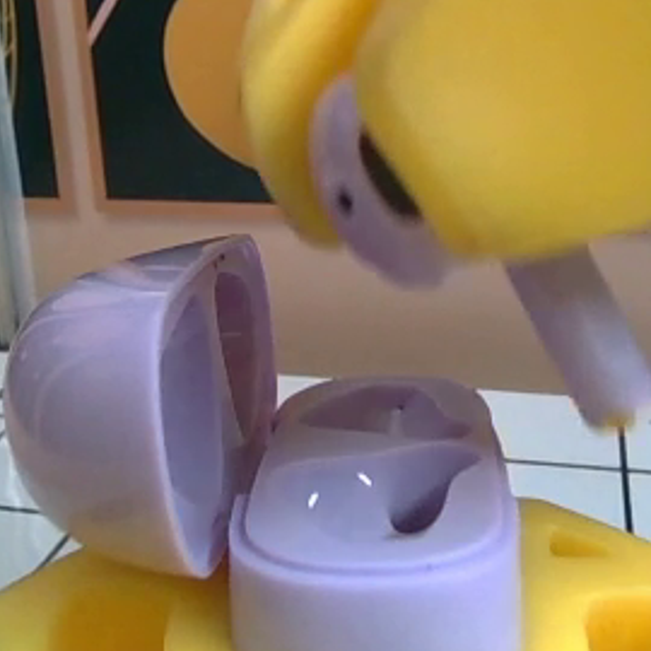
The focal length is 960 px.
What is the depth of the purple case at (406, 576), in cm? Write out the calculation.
Physical size ~ 1.9 cm
Opposite edges: (230, 576), (519, 576)
Size in the image = 519 - 230 = 289 px
Distance = focal length * physical size / size in the image = 960 * 1.9 / 289 = 6.3 cm
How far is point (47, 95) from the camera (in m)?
0.777
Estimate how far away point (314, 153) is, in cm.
6.6
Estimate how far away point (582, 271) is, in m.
0.067
